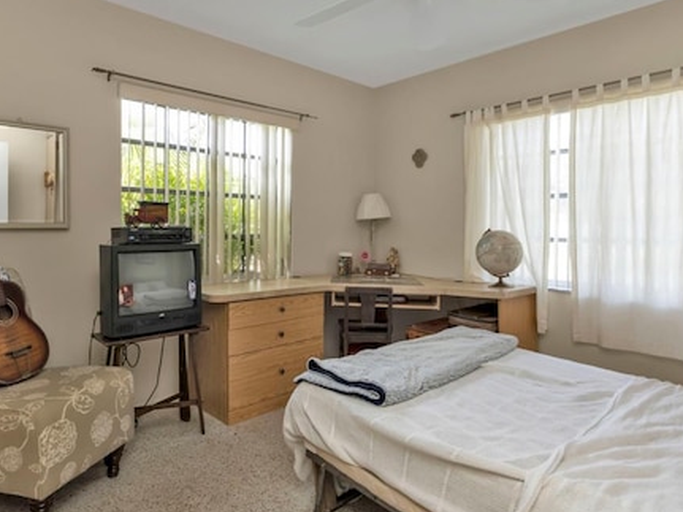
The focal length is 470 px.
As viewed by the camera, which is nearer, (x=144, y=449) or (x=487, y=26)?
(x=144, y=449)

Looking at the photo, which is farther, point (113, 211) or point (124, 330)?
point (113, 211)

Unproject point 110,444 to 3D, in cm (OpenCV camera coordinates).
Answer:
(-106, 86, 210)

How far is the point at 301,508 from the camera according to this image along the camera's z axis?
2040 mm

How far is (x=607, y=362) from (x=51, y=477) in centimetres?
317

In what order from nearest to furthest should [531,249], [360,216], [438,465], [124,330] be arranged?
[438,465]
[124,330]
[531,249]
[360,216]

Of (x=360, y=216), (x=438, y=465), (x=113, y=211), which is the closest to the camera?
(x=438, y=465)

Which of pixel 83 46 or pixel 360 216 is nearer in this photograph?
pixel 83 46

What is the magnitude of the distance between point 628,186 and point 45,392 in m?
3.32

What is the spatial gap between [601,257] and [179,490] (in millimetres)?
2798

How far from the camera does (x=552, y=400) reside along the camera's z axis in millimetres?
1848

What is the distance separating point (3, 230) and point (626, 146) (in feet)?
11.9

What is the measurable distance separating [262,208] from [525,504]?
2.78m

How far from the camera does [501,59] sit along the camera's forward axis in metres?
3.56

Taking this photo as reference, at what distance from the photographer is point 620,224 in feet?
9.83

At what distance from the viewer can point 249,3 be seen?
2.76m

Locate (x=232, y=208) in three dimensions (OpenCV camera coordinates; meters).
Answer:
(-0.81, -0.35, 3.41)

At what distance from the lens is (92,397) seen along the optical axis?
2.00 meters

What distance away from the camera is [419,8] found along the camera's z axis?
2184 mm

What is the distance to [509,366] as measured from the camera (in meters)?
2.21

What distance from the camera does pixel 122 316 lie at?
239cm

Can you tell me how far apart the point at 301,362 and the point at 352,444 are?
1578 millimetres

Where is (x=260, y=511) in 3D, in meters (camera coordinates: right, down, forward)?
(-0.35, 1.10, 2.01)
